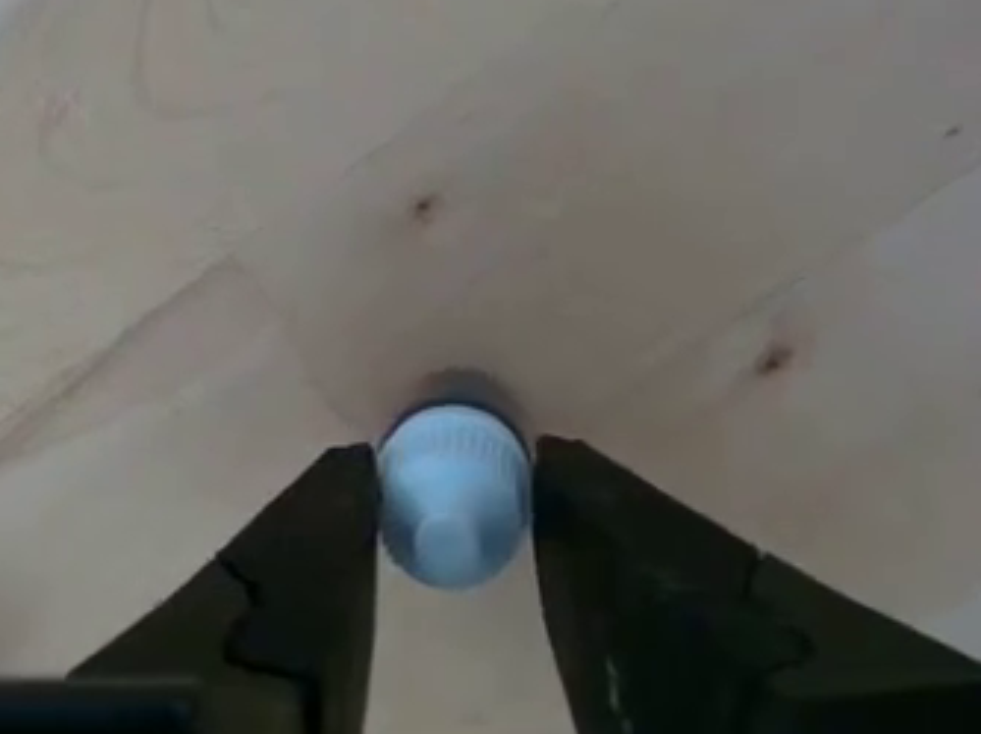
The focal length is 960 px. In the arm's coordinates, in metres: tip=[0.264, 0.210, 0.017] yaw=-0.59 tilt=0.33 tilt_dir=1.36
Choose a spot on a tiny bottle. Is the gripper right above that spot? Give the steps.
Tiny bottle: at (455, 484)
Where the gripper would land: (446, 465)
Gap right in the picture ≈ 0.001 m
Gap up in the picture ≈ 0.001 m
Picture right, in the arm's axes = (cos(yaw), sin(yaw)) = (cos(-0.59), sin(-0.59)) = (0.831, -0.556)
Picture up, in the arm's axes = (-sin(yaw), cos(yaw)) = (0.556, 0.831)
Move = gap right × picture right + gap up × picture up = 0.001 × (0.831, -0.556) + 0.001 × (0.556, 0.831) = (0.001, 0.000) m
Target = tip + move = (0.264, 0.210) + (0.001, 0.000) = (0.265, 0.210) m
Length of the move = √(0.001² + 0.000²) = 0.001 m
Lined up (within 0.02 m)? 0.001 < 0.02, so yes
